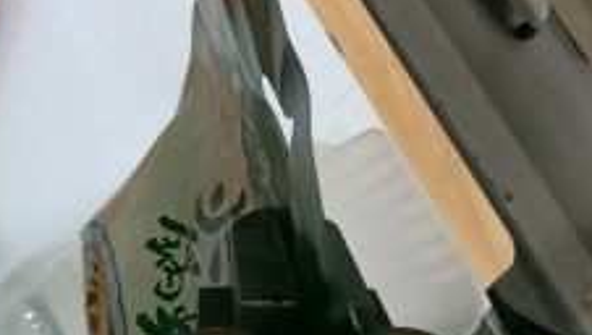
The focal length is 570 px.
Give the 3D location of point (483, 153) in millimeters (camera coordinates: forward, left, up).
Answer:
(1564, -483, 34)

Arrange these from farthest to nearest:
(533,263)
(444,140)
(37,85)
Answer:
(533,263)
(444,140)
(37,85)

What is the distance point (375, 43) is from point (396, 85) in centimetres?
4.4

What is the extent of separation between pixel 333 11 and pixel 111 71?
0.793 feet

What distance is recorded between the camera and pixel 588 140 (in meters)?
1.852

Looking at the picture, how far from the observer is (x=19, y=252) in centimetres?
28.7

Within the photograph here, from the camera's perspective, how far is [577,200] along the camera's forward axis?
1.692 m

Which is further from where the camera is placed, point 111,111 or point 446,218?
point 446,218

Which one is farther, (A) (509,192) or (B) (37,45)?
(A) (509,192)

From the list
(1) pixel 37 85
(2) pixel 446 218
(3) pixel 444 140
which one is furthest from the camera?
(3) pixel 444 140

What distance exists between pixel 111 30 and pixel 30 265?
172 millimetres

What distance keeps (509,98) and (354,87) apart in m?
1.375

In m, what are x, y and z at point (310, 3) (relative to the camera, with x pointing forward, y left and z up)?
(0.523, -0.011, 0.144)

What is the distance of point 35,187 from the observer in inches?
12.06

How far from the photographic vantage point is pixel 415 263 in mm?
353

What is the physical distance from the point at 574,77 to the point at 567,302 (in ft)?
2.649

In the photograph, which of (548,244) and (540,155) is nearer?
(548,244)

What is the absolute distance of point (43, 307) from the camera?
278mm

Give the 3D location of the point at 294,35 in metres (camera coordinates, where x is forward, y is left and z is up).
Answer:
(0.465, 0.003, 0.104)

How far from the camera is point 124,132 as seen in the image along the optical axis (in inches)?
13.81

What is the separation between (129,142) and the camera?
350mm

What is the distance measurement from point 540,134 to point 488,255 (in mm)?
1342

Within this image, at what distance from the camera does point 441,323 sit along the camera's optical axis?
340 mm
